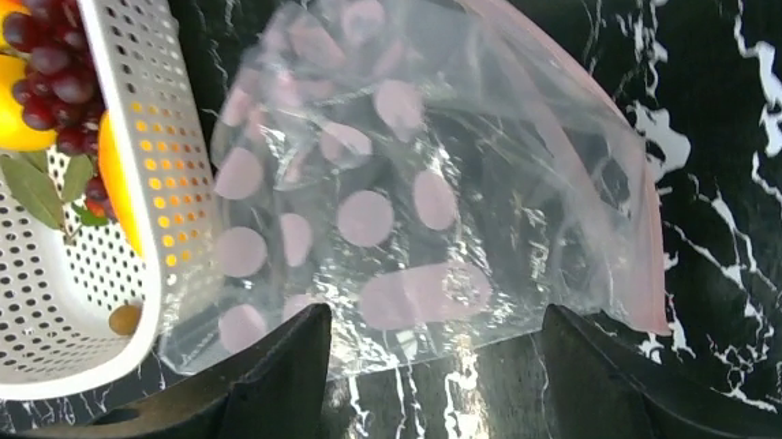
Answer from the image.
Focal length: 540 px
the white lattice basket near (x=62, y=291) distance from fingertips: 43.6cm
